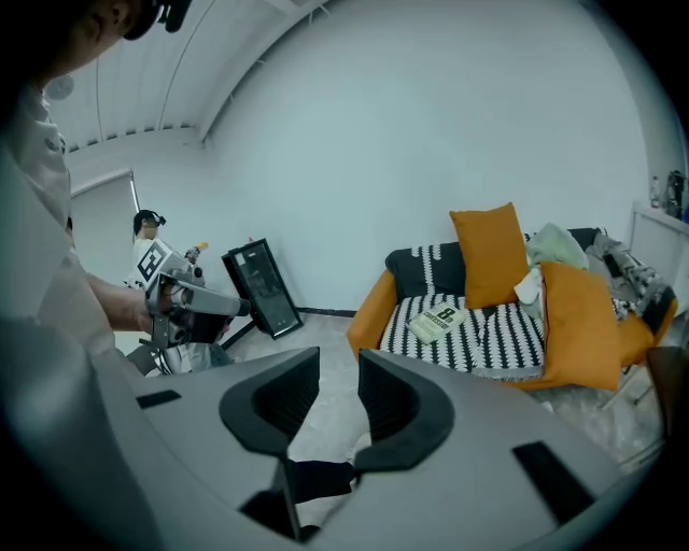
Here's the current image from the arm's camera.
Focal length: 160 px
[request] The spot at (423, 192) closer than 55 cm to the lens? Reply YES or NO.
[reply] NO
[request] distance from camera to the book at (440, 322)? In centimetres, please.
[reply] The distance between the lens and the book at (440, 322) is 67.5 cm.
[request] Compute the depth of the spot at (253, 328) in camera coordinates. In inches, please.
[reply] In this image, the depth of the spot at (253, 328) is roughly 77.8 in.
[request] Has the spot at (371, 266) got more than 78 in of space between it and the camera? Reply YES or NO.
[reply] NO
